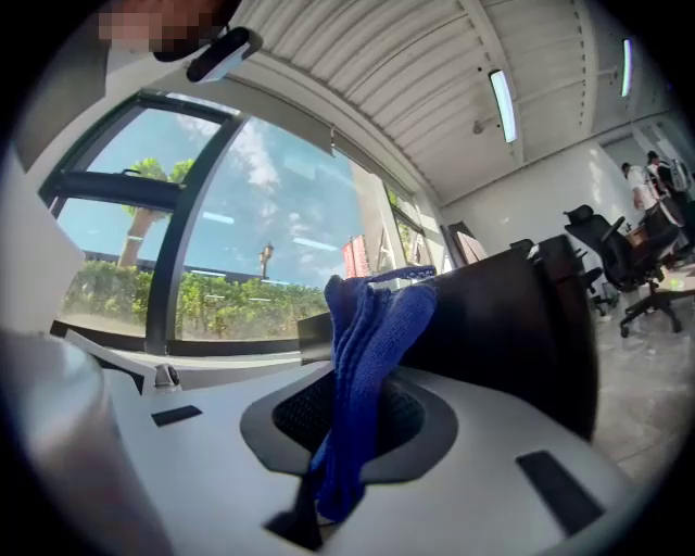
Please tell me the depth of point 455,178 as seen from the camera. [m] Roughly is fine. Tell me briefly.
Around 2.6m.
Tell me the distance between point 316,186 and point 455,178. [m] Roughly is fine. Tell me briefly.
Approximately 2.9m.
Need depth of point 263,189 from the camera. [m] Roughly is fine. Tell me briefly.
0.9m, roughly.
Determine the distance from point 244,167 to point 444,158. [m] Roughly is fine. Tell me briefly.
Roughly 3.0m.
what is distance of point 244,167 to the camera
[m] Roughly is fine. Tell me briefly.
Roughly 0.8m from the viewpoint.
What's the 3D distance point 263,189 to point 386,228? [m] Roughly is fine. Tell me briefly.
Roughly 1.3m.
